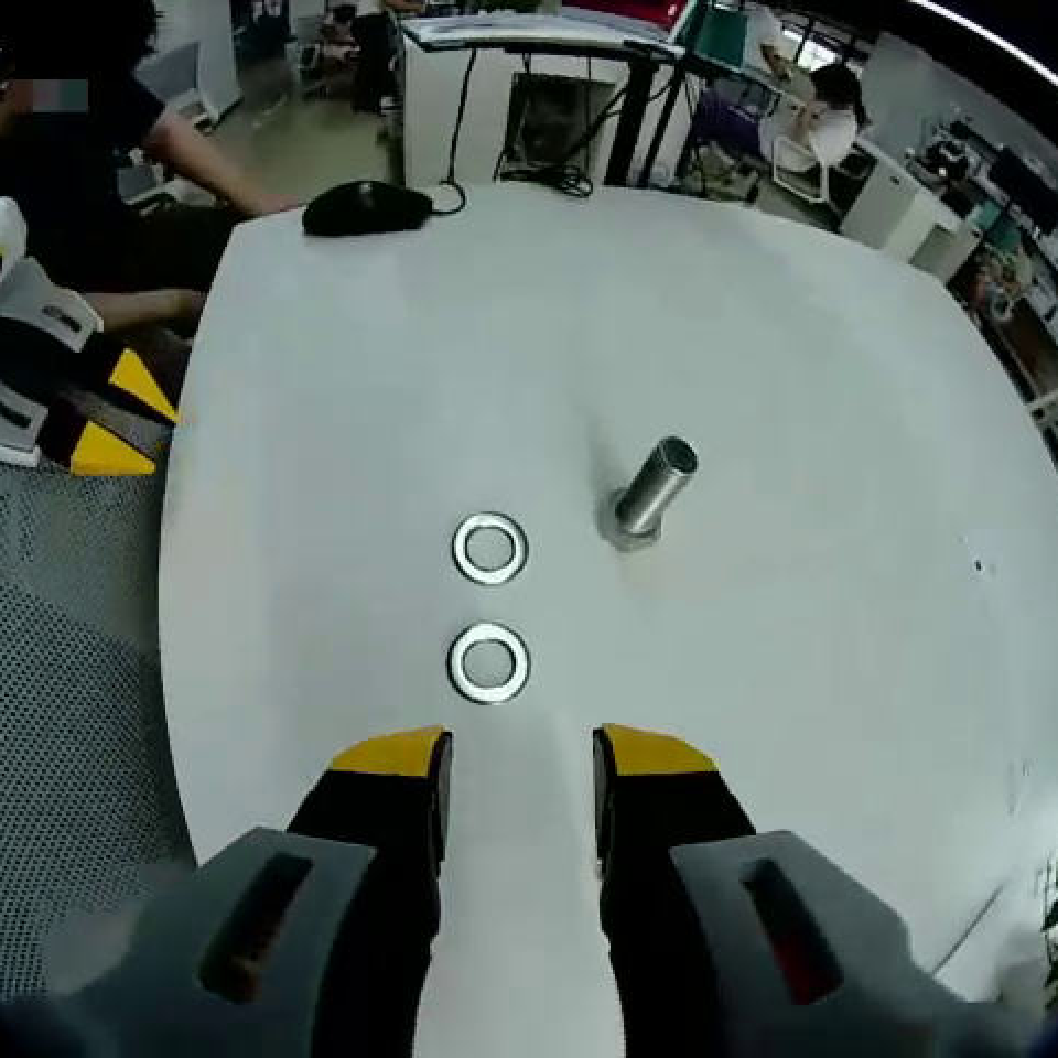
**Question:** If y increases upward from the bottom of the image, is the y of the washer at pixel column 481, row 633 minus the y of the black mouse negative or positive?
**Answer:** negative

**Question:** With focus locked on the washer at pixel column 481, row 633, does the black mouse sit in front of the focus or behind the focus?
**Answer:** behind the focus

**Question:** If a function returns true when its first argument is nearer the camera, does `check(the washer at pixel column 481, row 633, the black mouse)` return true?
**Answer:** yes

